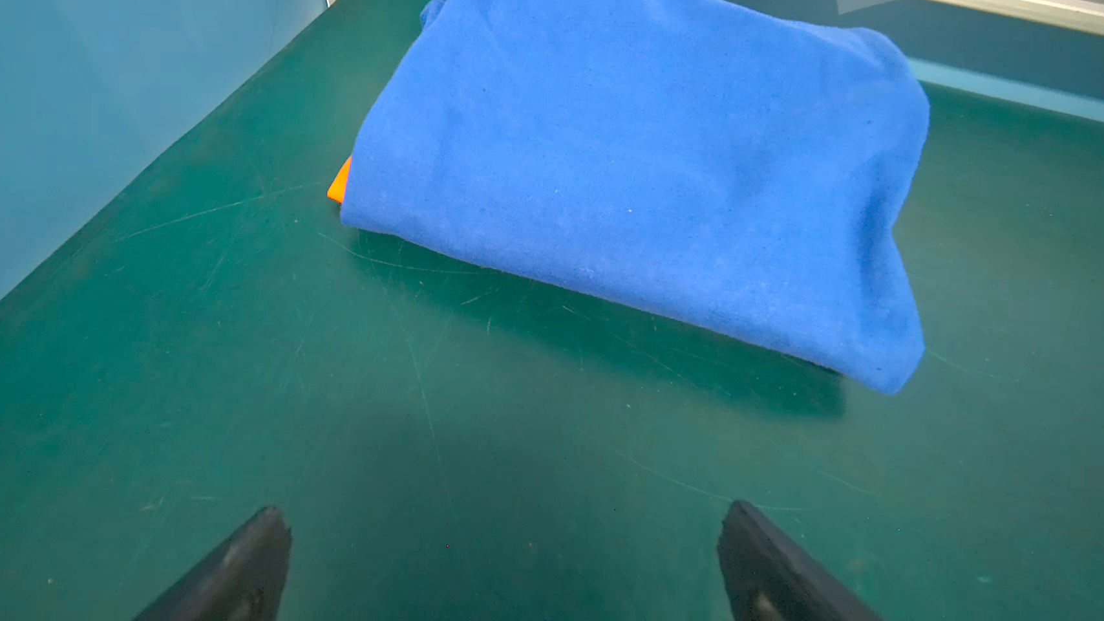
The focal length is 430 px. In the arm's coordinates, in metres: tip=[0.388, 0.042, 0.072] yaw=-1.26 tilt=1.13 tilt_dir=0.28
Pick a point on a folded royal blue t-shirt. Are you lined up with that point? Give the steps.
Folded royal blue t-shirt: pixel (629, 147)
Going straight down, the gripper lands at: (490, 548)
Error right in the image ≈ 0.059 m
Error up in the image ≈ 0.140 m
Image right, in the arm's axes = (cos(yaw), sin(yaw)) = (cos(-1.26), sin(-1.26)) = (0.306, -0.952)
Image up, in the arm's axes = (-sin(yaw), cos(yaw)) = (0.952, 0.306)
Move = error right × image right + error up × image up = 0.059 × (0.306, -0.952) + 0.140 × (0.952, 0.306) = (0.151, -0.013) m
New position = tip + move = (0.388, 0.042) + (0.151, -0.013) = (0.539, 0.029) m
Length of the move = √(0.151² + (-0.013)²) = 0.152 m
Lined up (within 0.02 m)? 0.152 ≥ 0.02, so no
